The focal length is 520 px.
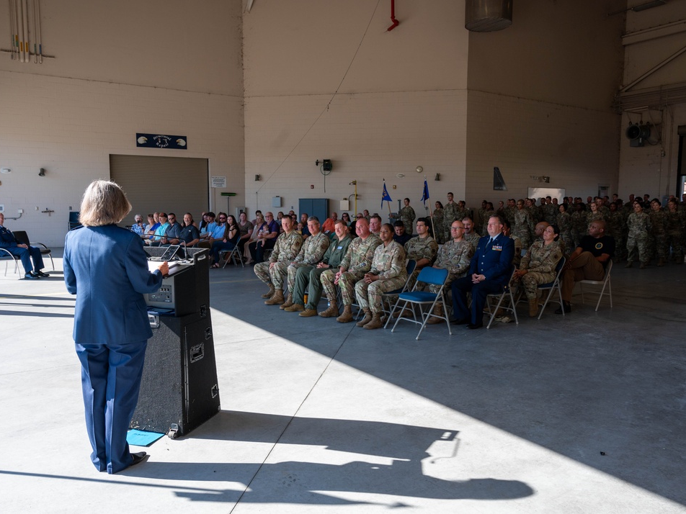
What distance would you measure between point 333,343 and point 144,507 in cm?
308

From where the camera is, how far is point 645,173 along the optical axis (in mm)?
19077

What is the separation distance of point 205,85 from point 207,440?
48.4 feet

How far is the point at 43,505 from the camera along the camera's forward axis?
8.28 ft

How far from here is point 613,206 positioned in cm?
1389

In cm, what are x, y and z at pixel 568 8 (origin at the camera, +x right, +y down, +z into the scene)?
(740, -819, 1721)

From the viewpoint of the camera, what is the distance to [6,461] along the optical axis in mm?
2957

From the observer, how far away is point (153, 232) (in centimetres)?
1271

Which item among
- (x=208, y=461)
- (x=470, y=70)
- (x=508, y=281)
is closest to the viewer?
(x=208, y=461)

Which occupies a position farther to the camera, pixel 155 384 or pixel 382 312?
pixel 382 312

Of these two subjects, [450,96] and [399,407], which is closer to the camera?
[399,407]

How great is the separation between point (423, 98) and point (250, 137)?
5.52 meters

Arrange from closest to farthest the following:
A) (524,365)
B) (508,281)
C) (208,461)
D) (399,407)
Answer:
(208,461), (399,407), (524,365), (508,281)

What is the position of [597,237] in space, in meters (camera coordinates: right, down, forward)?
(3.70, -0.28, 7.63)

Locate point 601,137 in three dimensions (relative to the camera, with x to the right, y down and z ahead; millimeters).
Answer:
(9361, -4350, 18972)

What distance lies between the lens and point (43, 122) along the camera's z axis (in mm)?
14271

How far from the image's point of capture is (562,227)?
14.9 meters

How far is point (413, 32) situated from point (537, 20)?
4.20 m

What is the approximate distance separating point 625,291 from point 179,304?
25.9 feet

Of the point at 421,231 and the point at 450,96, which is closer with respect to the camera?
the point at 421,231

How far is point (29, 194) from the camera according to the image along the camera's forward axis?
47.0 ft

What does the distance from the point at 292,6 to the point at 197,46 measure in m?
3.16

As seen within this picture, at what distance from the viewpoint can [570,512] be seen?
250cm
